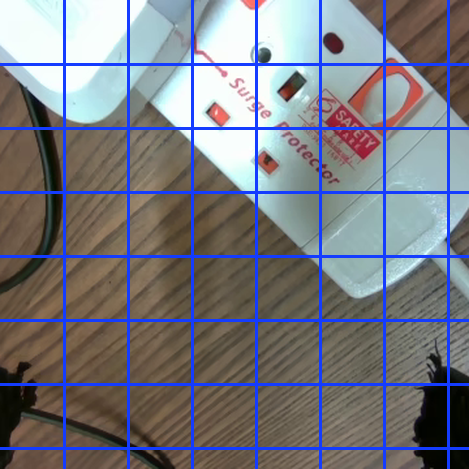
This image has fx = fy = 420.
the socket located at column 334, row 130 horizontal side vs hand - Right.
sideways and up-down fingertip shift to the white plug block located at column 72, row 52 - 38 mm left and 68 mm up.
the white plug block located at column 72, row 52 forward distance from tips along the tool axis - 42 mm.
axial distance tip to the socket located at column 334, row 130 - 61 mm.
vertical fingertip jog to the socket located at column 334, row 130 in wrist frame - 45 mm up.
